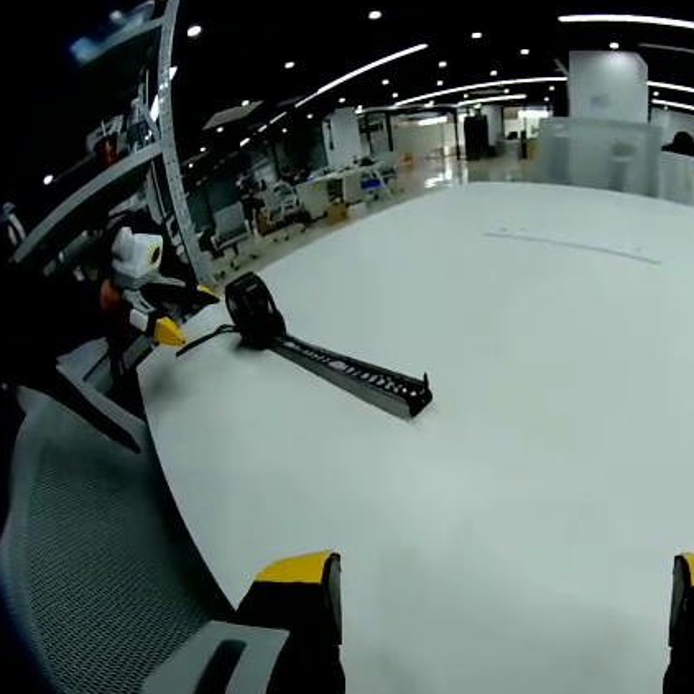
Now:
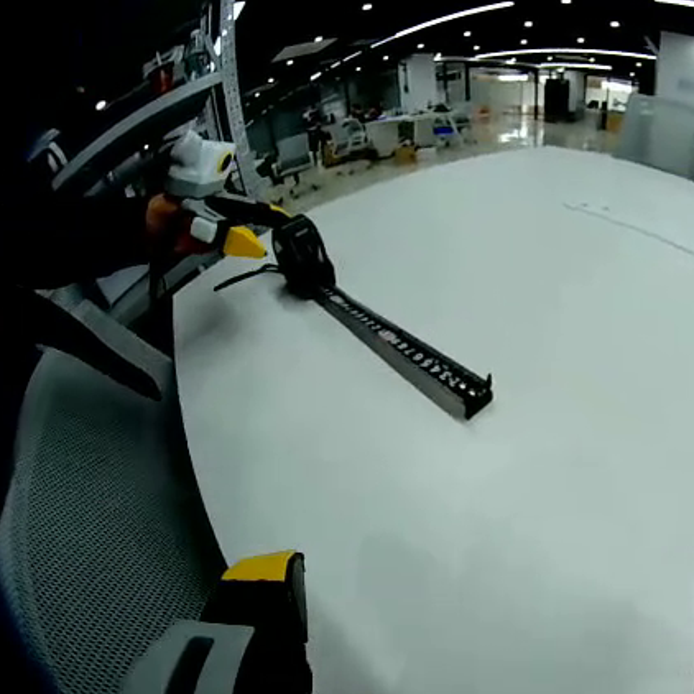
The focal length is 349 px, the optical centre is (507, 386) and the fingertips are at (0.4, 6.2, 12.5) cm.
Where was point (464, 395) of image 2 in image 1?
[407, 397]
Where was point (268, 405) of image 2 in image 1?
[239, 441]
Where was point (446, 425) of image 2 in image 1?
[394, 426]
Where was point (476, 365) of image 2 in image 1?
[414, 372]
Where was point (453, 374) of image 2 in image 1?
[395, 382]
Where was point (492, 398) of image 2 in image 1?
[433, 396]
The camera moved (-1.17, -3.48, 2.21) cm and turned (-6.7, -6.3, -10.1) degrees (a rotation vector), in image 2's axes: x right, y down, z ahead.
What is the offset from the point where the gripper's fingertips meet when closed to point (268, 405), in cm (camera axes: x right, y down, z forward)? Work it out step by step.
Same point in image 1: (239, 441)
Lens distortion: noticeable, but triangulation still works here
Corrected for the turn = (239, 441) rotated by (6.7, 6.3, 10.1) degrees = (295, 357)
Shift in y = 357 - 405 = -48 px
Pixels from centre = 357 - 386 = -29 px
Depth = (focal length * move down - pixels from centre * move ahead) / shift = (349 * (-3.48) - (-29) * 2.21) / (-48) = (-1214.52 - (-64.09)) / (-48) = -1150.43 / (-48) = 24.0 cm
Right of the camera ≈ -19.7 cm
Down from the camera ≈ 1.5 cm
From the fingertips = (right, down, depth) - fingertips = (-19.7, 1.5, 24.0) - (0.4, 6.2, 12.5) = (-20.1, -4.7, 11.5) cm
Between the fingers? no
